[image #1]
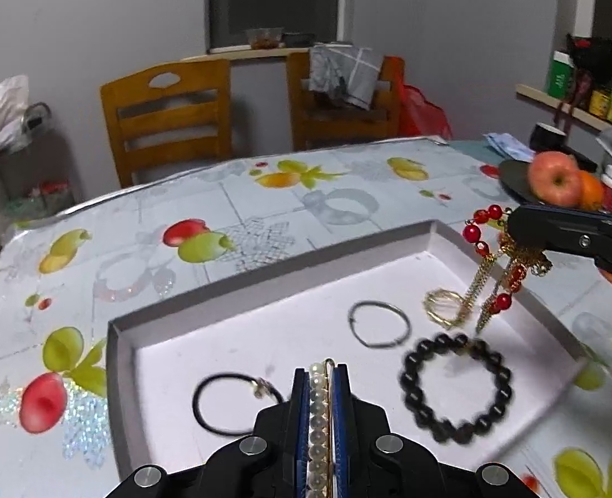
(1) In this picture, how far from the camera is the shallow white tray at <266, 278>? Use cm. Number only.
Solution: 25.6
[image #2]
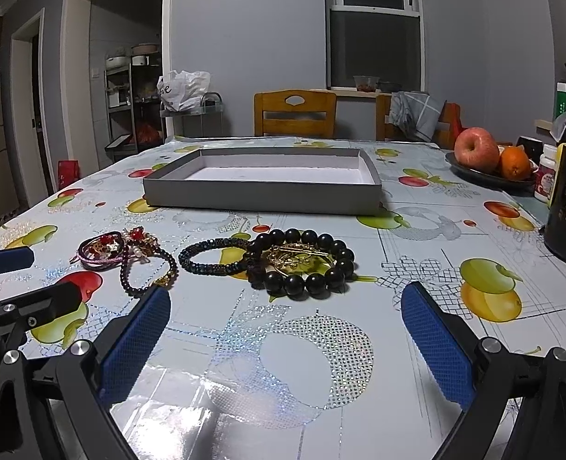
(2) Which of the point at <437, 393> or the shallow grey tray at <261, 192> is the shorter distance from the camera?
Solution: point at <437, 393>
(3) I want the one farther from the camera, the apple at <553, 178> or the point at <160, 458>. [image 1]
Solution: apple at <553, 178>
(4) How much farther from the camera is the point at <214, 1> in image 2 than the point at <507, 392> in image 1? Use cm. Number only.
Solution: 100.1
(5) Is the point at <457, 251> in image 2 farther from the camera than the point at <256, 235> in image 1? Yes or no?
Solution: no
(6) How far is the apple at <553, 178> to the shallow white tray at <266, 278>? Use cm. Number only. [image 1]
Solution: 40.6
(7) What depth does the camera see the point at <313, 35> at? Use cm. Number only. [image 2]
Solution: 121.2
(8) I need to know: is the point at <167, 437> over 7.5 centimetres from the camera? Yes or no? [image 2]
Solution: yes
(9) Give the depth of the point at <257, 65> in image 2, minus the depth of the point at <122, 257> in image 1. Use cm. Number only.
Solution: 100.2
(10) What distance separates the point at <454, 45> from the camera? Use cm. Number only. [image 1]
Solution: 108.5
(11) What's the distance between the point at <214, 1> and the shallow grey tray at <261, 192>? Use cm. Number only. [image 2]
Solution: 155.2
